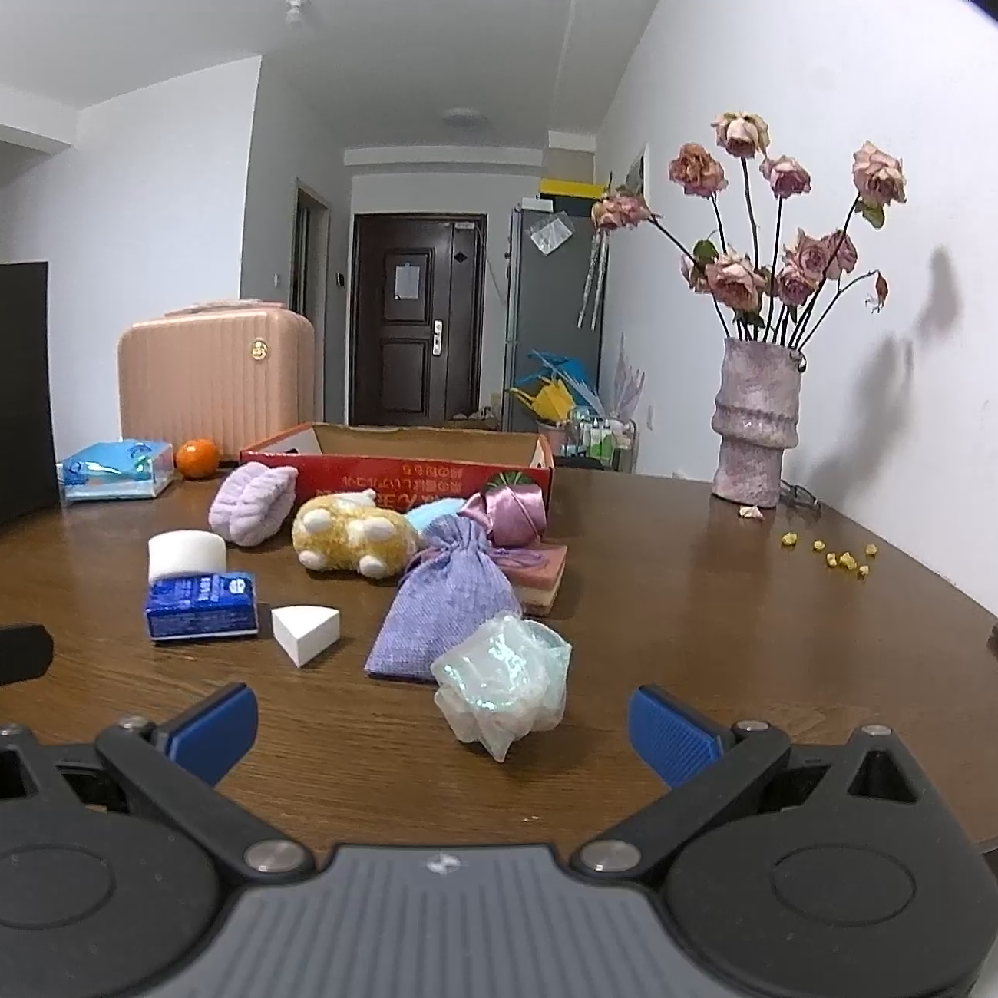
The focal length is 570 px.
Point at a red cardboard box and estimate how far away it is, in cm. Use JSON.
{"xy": [411, 466], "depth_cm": 55.8}
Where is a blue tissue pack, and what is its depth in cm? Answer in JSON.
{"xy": [185, 608], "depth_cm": 33.8}
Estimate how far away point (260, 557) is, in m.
0.49
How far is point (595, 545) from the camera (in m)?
0.56
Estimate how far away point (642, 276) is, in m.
2.15
